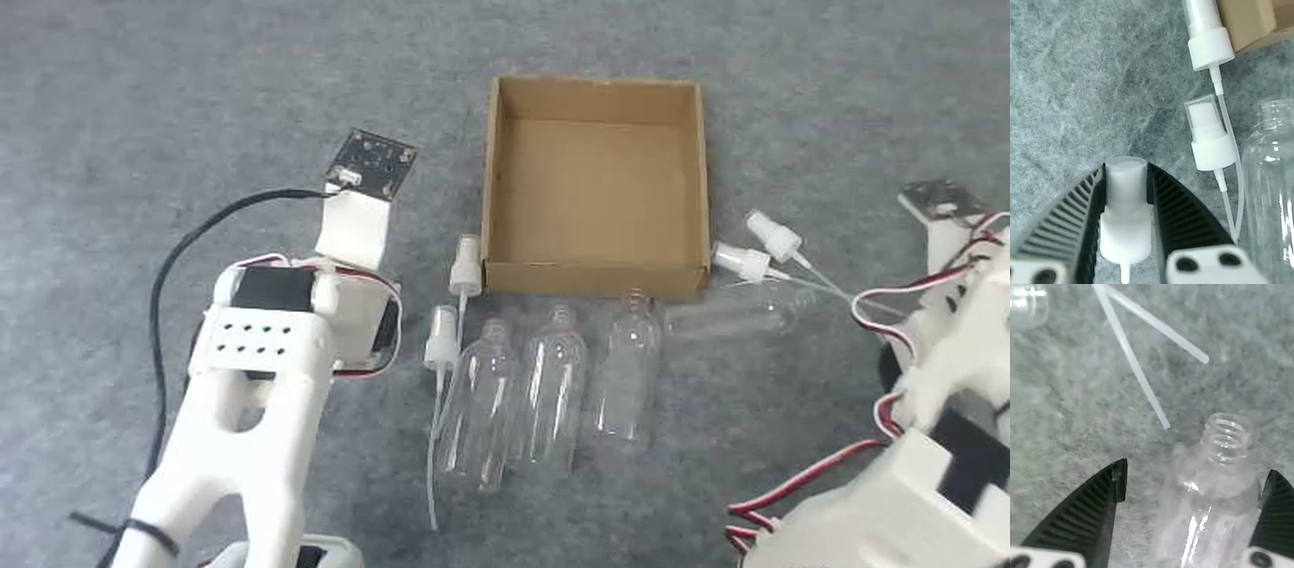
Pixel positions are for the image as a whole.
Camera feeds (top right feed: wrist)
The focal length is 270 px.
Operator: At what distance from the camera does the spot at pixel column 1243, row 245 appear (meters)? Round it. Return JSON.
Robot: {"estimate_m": 0.17}
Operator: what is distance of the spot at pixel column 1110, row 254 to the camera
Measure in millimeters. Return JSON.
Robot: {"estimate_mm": 129}
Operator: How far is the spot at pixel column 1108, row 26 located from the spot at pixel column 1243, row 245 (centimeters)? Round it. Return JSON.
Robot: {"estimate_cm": 16}
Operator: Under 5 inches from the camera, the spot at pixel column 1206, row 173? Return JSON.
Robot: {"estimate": false}
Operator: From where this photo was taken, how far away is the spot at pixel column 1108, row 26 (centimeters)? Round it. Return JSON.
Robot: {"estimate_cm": 15}
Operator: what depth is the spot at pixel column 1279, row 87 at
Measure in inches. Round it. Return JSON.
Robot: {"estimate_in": 6}
